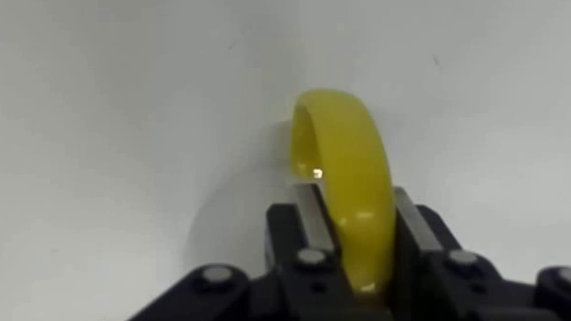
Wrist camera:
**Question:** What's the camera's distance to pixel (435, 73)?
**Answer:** roughly 22.4 cm

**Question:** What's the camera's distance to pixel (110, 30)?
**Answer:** roughly 20.2 cm

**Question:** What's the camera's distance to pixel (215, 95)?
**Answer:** roughly 21.7 cm

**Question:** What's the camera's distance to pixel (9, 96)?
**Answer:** roughly 20.7 cm

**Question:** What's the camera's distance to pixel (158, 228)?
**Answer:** roughly 23.7 cm

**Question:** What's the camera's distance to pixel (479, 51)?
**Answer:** roughly 22.2 cm

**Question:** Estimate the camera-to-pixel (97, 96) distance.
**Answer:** roughly 21.1 cm

